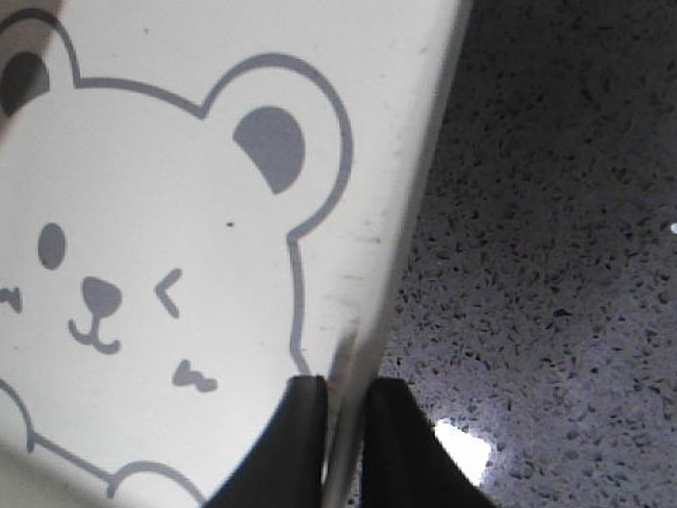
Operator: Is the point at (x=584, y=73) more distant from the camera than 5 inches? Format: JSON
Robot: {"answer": true}
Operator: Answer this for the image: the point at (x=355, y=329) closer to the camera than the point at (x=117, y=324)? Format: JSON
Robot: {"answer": true}
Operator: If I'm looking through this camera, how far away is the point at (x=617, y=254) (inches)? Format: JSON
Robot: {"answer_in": 7.1}
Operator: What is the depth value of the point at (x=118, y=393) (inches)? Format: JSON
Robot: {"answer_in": 6.0}
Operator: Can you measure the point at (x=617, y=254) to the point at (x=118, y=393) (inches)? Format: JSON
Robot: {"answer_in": 5.0}
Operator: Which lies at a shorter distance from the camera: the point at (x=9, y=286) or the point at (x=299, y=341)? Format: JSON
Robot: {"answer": "point at (x=299, y=341)"}
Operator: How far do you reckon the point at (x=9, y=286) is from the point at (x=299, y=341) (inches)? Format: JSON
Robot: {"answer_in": 3.1}
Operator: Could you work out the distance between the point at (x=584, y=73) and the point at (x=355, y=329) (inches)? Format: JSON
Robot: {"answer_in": 4.1}
